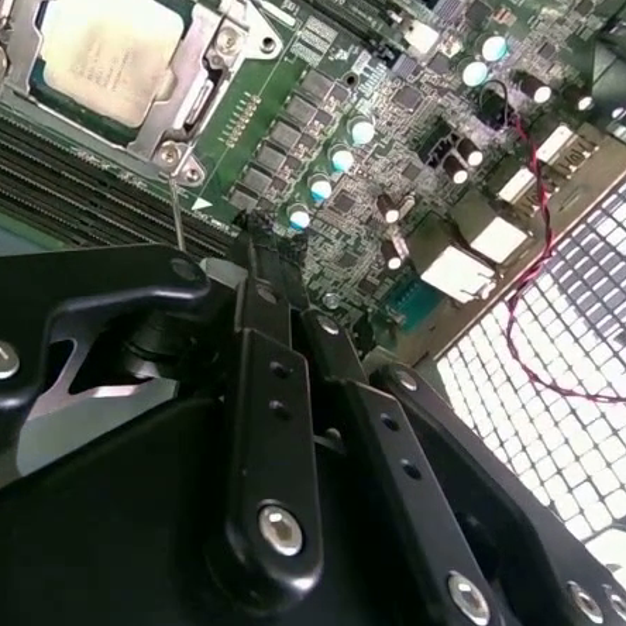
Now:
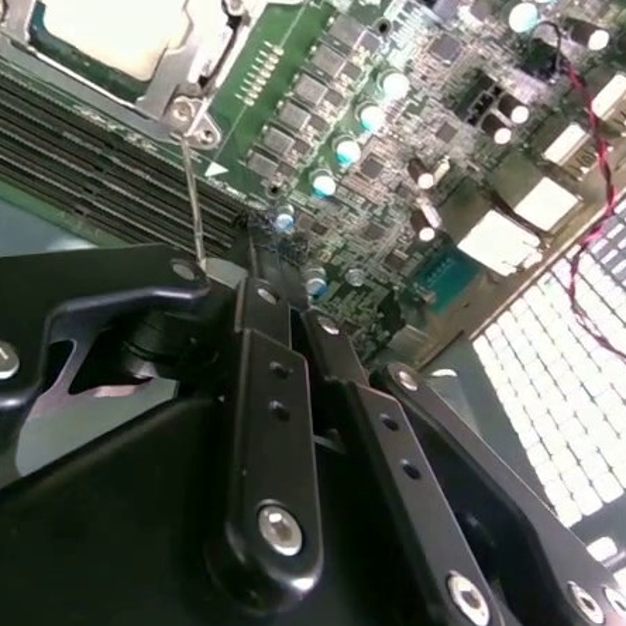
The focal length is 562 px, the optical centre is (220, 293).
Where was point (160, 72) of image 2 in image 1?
[149, 120]
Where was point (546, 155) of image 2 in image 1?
[500, 194]
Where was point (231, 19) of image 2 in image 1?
[213, 73]
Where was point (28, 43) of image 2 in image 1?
[29, 93]
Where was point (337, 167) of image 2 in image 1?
[312, 202]
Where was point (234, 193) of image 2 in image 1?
[218, 225]
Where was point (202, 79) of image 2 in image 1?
[187, 126]
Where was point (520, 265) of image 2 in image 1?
[478, 293]
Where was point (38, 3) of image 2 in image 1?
[39, 60]
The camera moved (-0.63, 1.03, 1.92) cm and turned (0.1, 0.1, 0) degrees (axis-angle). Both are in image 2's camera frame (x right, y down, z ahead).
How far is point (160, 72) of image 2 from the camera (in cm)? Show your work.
Match in image 1: (149, 120)
Lens distortion: small
Without the rotation = (149, 120) rotated by (-0.1, -0.1, 0) degrees = (148, 121)
Disparity in y = 121 - 72 = 49 px
Pixels from centre = 121 - 293 = -172 px
Depth = (focal length · move down - pixels from centre · move ahead) / disparity = (562 · 1.03 - (-172) · 1.92) / 49 = (578.86 - (-330.24)) / 49 = 909.1 / 49 = 18.6 cm
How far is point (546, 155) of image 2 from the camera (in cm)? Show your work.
Match in image 1: (500, 194)
Lens distortion: small
Without the rotation = (500, 194) rotated by (-0.1, -0.1, 0) degrees = (499, 195)
Disparity in x = 499 - 546 = -47 px
Pixels from centre = 499 - 220 = 279 px
Depth = (focal length · move right - pixels from centre · move ahead) / disparity = (562 · (-0.63) - 279 · 1.92) / (-47) = (-354.06 - 535.68) / (-47) = -889.74 / (-47) = 18.9 cm
